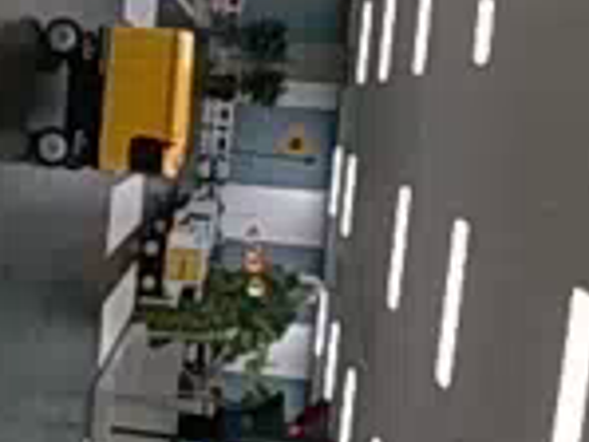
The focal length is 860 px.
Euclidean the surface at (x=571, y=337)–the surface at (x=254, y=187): 22.3 ft
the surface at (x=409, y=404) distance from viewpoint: 27.0 ft
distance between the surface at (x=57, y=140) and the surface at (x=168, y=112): 1.8 ft
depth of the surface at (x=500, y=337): 18.5 ft
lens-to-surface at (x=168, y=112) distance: 13.4 ft
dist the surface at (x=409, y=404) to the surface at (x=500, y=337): 9.1 ft
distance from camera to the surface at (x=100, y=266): 21.2 ft
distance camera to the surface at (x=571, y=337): 14.4 ft
